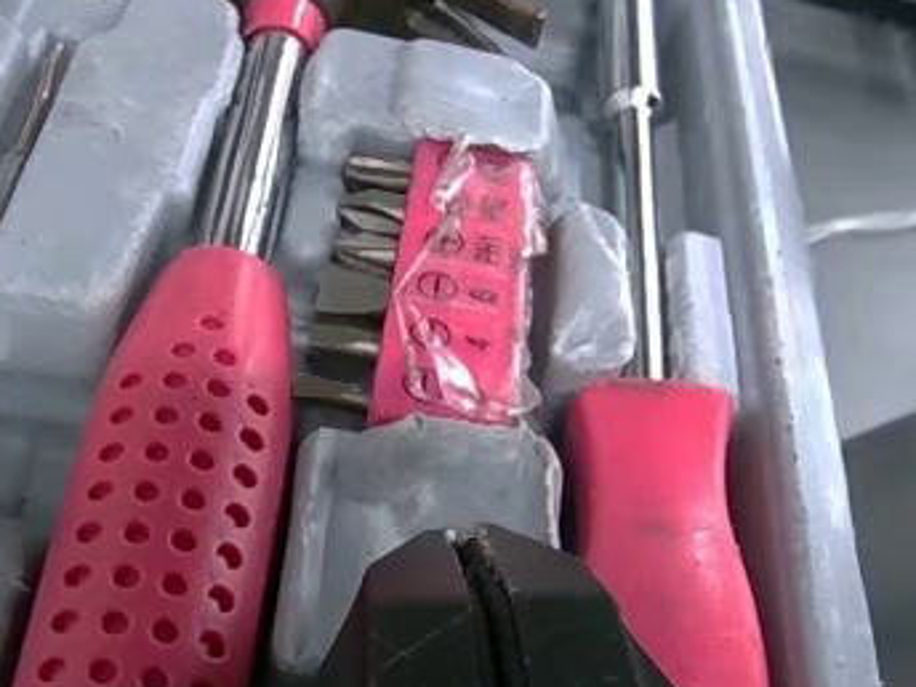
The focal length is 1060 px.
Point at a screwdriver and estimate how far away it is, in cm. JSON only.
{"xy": [648, 432], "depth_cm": 12.0}
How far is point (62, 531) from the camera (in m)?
0.105
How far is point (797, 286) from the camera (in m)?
0.139
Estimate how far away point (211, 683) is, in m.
0.099
